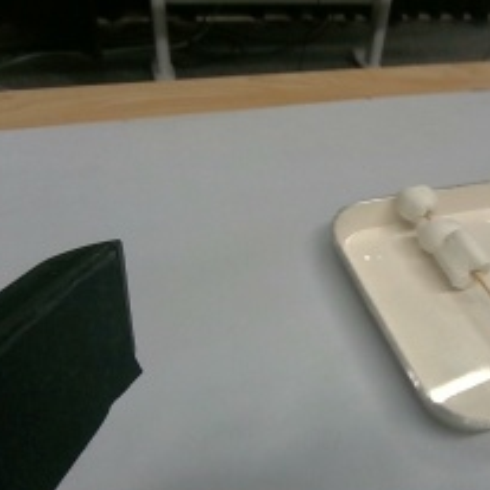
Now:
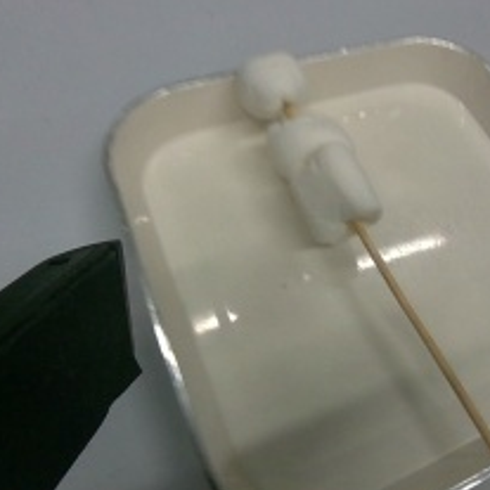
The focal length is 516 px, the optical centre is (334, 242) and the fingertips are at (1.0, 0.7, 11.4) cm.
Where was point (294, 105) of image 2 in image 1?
[432, 213]
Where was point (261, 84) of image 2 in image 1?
[415, 199]
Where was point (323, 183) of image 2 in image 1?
[458, 249]
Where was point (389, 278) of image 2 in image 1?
out of view
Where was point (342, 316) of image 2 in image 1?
[470, 327]
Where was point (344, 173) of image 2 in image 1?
[470, 244]
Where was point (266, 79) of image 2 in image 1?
[418, 197]
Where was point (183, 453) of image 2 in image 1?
[393, 392]
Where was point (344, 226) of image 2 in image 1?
[470, 275]
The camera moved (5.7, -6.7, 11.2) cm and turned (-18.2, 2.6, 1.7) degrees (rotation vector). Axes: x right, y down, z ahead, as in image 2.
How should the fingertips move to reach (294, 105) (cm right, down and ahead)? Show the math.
Match in image 1: (432, 213)
Lens distortion: small
With the camera's turn undone = (432, 213) rotated by (18.2, -2.6, -1.7) degrees = (410, 38)
Shift in x = 410 − 294 = 116 px
Pixels from centre = 410 − 334 = 76 px
Depth = (focal length × move right − pixels from centre × move ahead) / shift = (516 × 5.7 − 76 × 11.2) / 116 = (2941.2 − 851.2) / 116 = 2090 / 116 = 18.0 cm
Right of the camera = (x − centre x) × depth / focal length = (294 − 334) × 18.0 / 516 = -1.4 cm
Down from the camera = (y − centre y) × depth / focal length = (105 − 242) × 18.0 / 516 = -4.8 cm
From the fingertips = (right, down, depth) − fingertips = (-1.4, -4.8, 18.0) − (1.0, 0.7, 11.4) = (-2.4, -5.5, 6.6) cm
Between the fingers? no
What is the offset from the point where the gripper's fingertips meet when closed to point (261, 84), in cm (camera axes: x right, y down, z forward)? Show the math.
Match in image 1: (415, 199)
Lens distortion: small
With the camera's turn undone = (415, 199) rotated by (18.2, -2.6, -1.7) degrees = (393, 22)
Shift in x = 393 − 261 = 132 px
Pixels from centre = 393 − 334 = 59 px
Depth = (focal length × move right − pixels from centre × move ahead) / shift = (516 × 5.7 − 59 × 11.2) / 132 = (2941.2 − 660.8) / 132 = 2280.4 / 132 = 17.3 cm
Right of the camera = (x − centre x) × depth / focal length = (261 − 334) × 17.3 / 516 = -2.4 cm
Down from the camera = (y − centre y) × depth / focal length = (84 − 242) × 17.3 / 516 = -5.3 cm
From the fingertips = (right, down, depth) − fingertips = (-2.4, -5.3, 17.3) − (1.0, 0.7, 11.4) = (-3.4, -6.0, 5.9) cm
Between the fingers? no
